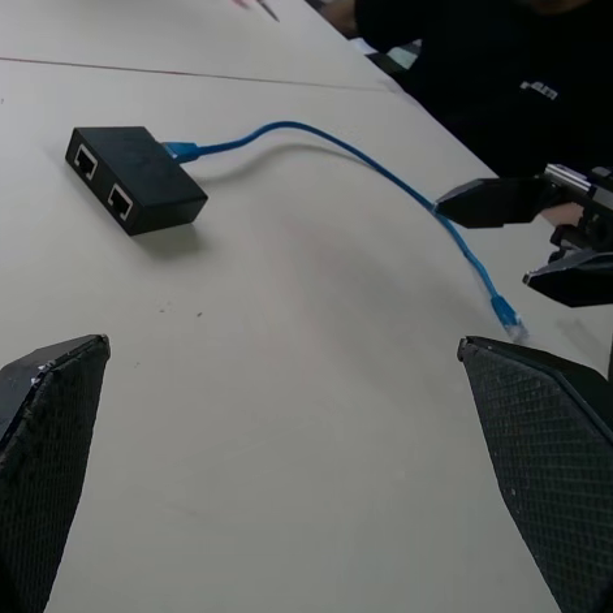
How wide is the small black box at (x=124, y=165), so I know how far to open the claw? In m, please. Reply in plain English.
The width across the small black box at (x=124, y=165) works out to 0.060 m.
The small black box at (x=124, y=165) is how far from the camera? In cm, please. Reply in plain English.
Measured from the camera, the small black box at (x=124, y=165) is 23.8 cm away.
